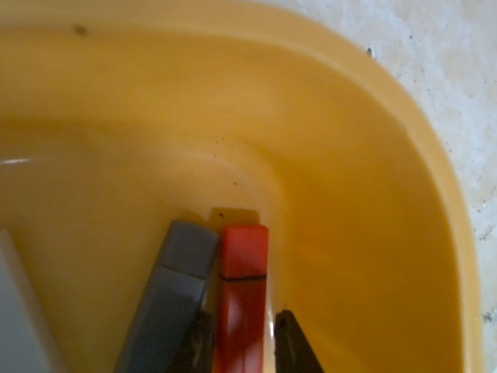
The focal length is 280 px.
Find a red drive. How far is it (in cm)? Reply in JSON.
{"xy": [245, 240], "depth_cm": 9.7}
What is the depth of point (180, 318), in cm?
9.0
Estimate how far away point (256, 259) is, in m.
0.10
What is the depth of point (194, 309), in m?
0.09
